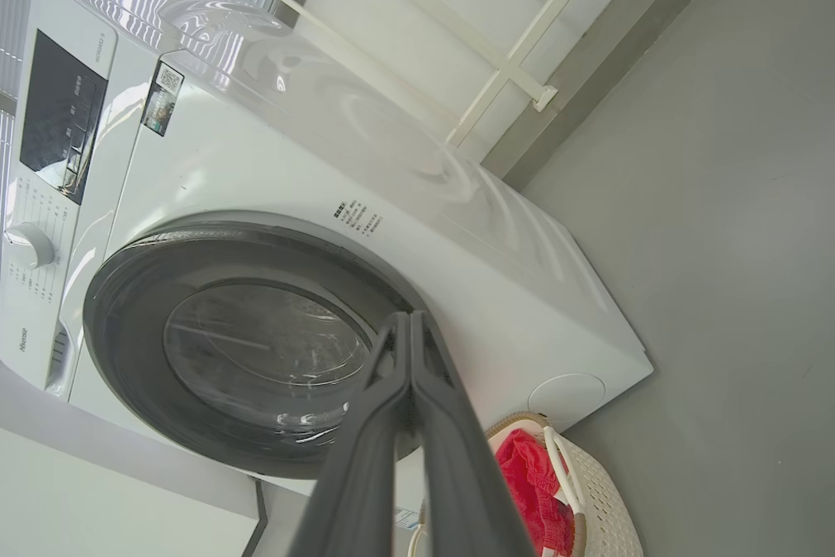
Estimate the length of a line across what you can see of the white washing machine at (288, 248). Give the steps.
Real size: about 80.3 cm
Edge pixels: (13, 146), (639, 380)
Size in pixels = sqrt((639 - 13)^2 + (380 - 146)^2) = 668 px
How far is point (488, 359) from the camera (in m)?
0.52
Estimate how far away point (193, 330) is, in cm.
54.8
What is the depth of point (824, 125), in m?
0.50
